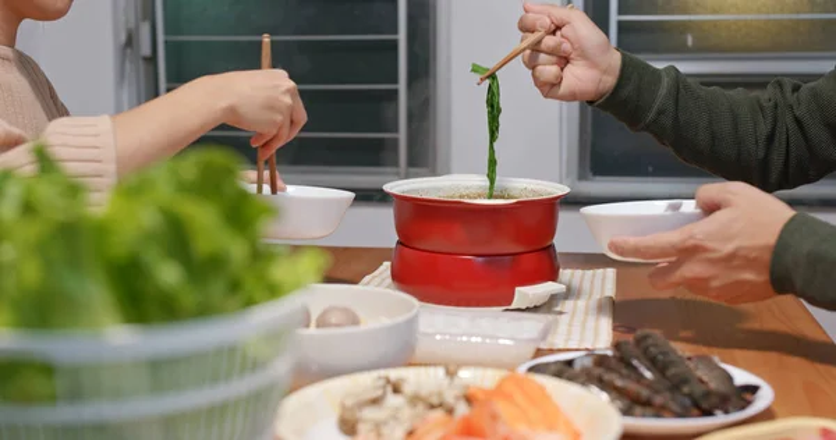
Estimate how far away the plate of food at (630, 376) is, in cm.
89.6
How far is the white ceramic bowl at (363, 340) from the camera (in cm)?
91.4
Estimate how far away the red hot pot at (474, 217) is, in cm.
139.2
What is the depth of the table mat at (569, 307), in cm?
138.9
